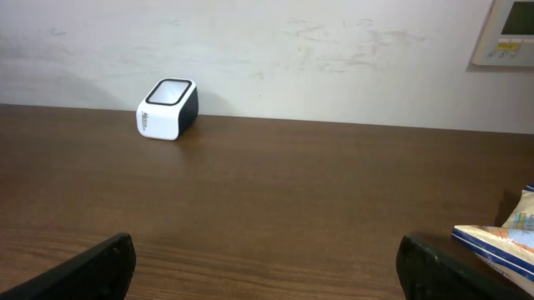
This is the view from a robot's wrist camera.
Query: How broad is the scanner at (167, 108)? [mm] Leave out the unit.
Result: 123
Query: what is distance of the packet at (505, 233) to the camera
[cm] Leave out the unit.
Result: 25.0
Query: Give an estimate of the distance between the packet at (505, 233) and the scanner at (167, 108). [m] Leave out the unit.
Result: 0.509
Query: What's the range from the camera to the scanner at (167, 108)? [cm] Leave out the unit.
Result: 51.1
